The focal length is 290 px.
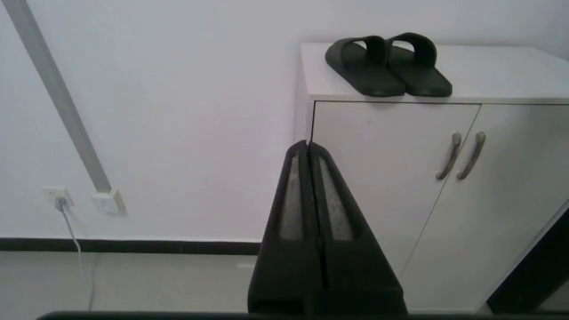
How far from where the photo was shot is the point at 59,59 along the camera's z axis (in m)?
0.545

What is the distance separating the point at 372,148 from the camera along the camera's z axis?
386mm

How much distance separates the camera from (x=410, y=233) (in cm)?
50.1

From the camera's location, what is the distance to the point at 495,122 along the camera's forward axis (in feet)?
1.221

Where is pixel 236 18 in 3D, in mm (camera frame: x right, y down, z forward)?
(-81, -259, 512)

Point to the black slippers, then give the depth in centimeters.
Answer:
(389,65), 39.2 centimeters

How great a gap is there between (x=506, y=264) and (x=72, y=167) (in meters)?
0.978

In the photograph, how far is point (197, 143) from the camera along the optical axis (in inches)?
25.82

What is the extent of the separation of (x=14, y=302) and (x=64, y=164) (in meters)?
0.425

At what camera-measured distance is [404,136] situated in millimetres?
378

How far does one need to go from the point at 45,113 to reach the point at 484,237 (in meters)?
0.903

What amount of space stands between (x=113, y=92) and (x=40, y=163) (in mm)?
291

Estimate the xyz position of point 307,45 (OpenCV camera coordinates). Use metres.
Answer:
(0.045, -0.208, 0.506)

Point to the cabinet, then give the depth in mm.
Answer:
(382,169), 410 mm

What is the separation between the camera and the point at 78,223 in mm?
804

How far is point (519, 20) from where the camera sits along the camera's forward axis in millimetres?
533

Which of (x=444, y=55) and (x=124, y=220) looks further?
(x=124, y=220)

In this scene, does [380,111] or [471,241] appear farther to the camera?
[471,241]

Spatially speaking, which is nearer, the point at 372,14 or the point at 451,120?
the point at 451,120
